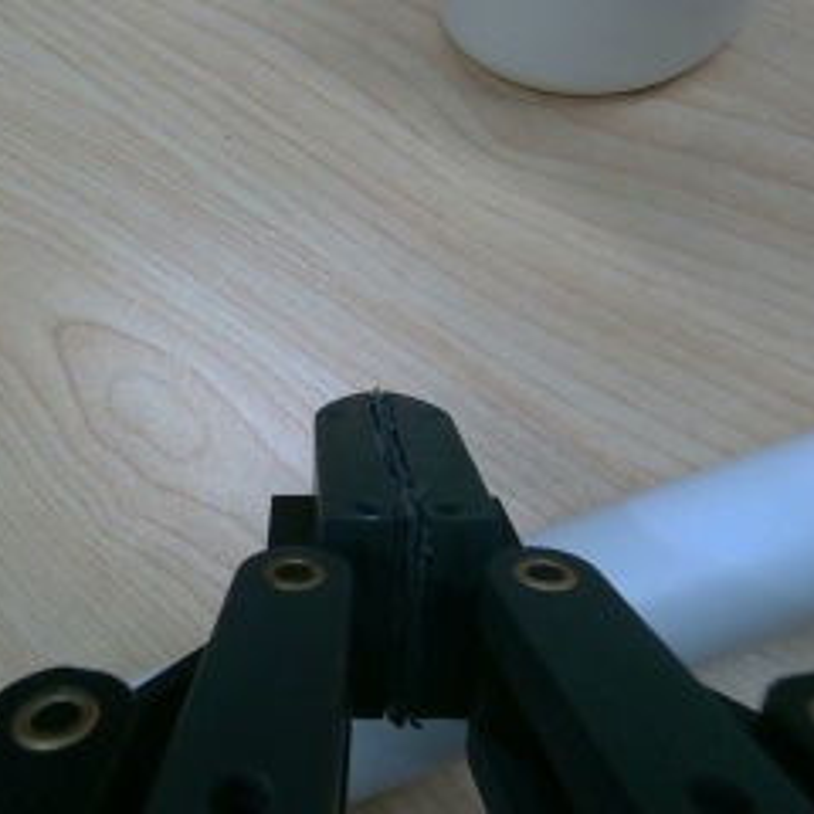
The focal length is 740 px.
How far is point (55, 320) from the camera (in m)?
0.155
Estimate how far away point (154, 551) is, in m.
0.129
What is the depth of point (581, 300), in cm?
14.1
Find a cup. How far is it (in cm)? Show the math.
Location: (568, 45)
Endpoints: (462, 47), (717, 47)
Span in the image = 717 - 462 = 255 px
Real span ≈ 5.3 cm
Depth = focal length · real span / span in the image = 740 · 5.3 / 255 = 15.4 cm
